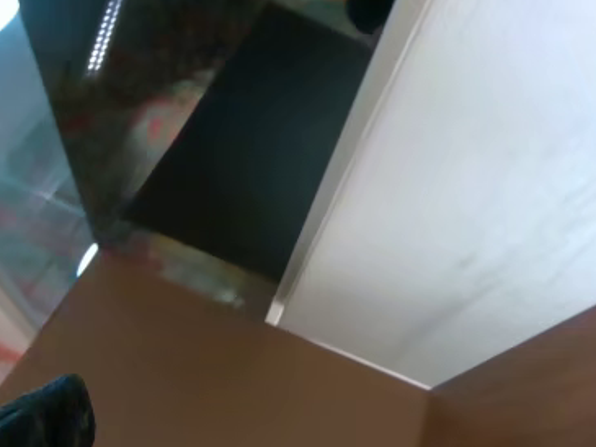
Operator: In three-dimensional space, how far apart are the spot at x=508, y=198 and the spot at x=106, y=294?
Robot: Around 82.9 cm, point to point.
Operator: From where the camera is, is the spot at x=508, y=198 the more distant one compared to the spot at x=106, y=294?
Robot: Nope
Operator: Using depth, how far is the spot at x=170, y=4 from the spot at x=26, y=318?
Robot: approx 201.3 cm
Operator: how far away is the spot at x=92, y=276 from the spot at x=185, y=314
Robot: Close to 20.0 cm.
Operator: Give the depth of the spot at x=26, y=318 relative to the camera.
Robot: Somewhere near 212.7 cm.
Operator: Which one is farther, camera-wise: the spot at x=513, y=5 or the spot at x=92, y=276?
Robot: the spot at x=92, y=276
